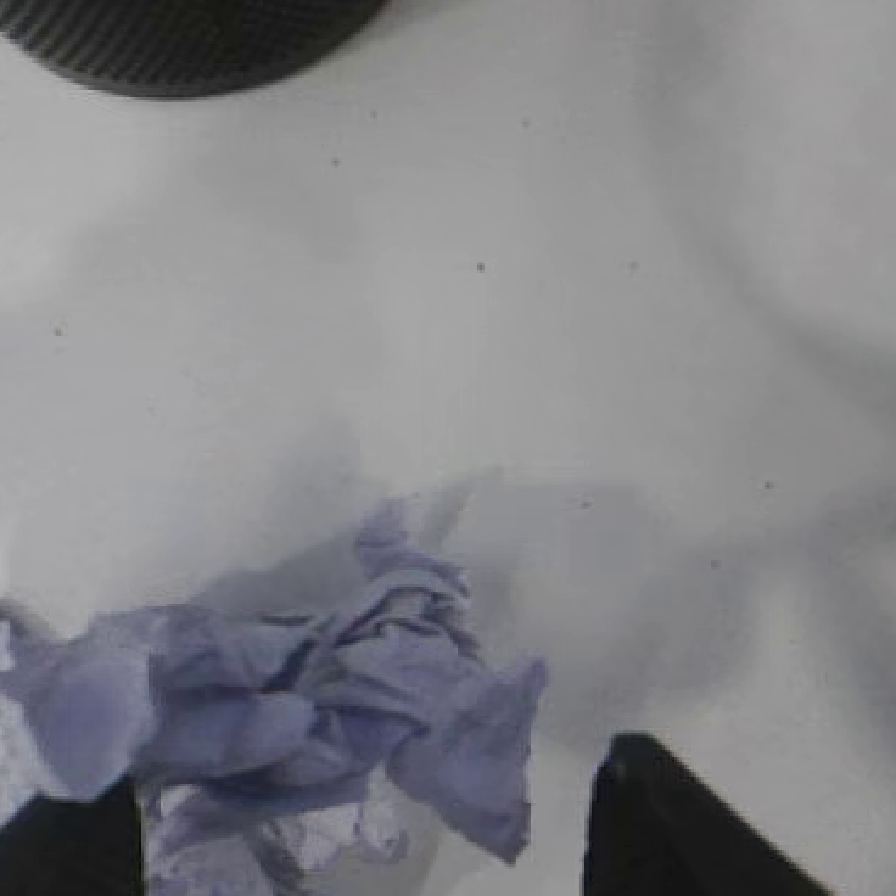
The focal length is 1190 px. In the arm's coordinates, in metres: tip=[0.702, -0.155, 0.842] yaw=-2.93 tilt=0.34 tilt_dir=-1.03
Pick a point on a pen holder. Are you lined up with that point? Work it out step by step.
Pen holder: pixel (130, 40)
Spot straight below the gripper: (367, 724)
Gap right in the image ≈ -0.030 m
Gap up in the image ≈ 0.081 m
Image right, in the arm's axes = (cos(yaw), sin(yaw)) = (cos(-2.93), sin(-2.93)) = (-0.978, -0.210)
Image up, in the arm's axes = (-sin(yaw), cos(yaw)) = (0.210, -0.978)
Move = gap right × image right + gap up × image up = -0.030 × (-0.978, -0.210) + 0.081 × (0.210, -0.978) = (0.046, -0.073) m
New position = tip + move = (0.702, -0.155) + (0.046, -0.073) = (0.748, -0.228) m
Distance to move = √(0.046² + (-0.073)²) = 0.086 m
Lined up (within 0.02 m)? 0.086 ≥ 0.02, so no
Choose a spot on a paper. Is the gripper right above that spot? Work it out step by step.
Paper: pixel (288, 790)
Spot straight below the gripper: (367, 724)
Gap right in the image ≈ -0.009 m
Gap up in the image ≈ -0.007 m
Image right, in the arm's axes = (cos(yaw), sin(yaw)) = (cos(-2.93), sin(-2.93)) = (-0.978, -0.210)
Image up, in the arm's axes = (-sin(yaw), cos(yaw)) = (0.210, -0.978)
Move = gap right × image right + gap up × image up = -0.009 × (-0.978, -0.210) + (-0.007) × (0.210, -0.978) = (0.007, 0.009) m
New position = tip + move = (0.702, -0.155) + (0.007, 0.009) = (0.709, -0.146) m
Distance to move = √(0.007² + 0.009²) = 0.011 m
Lined up (within 0.02 m)? 0.011 < 0.02, so yes
